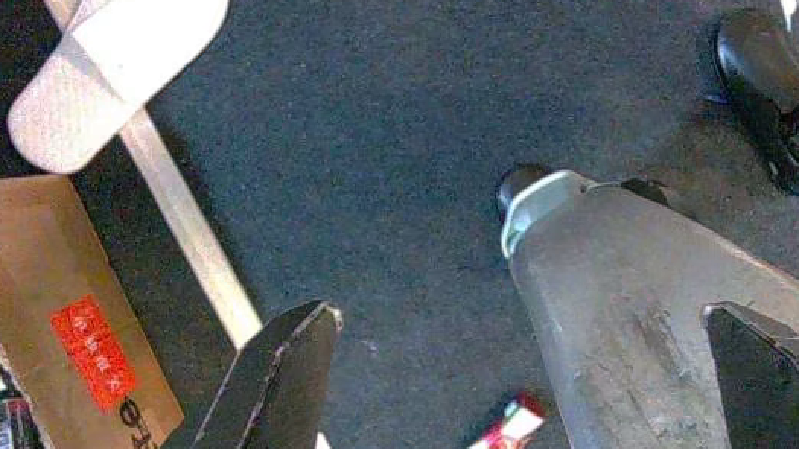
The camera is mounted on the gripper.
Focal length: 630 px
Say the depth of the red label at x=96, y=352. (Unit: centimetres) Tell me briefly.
Maybe 53.3 cm.

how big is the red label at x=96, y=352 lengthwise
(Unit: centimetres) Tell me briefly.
About 9.3 cm, I think.

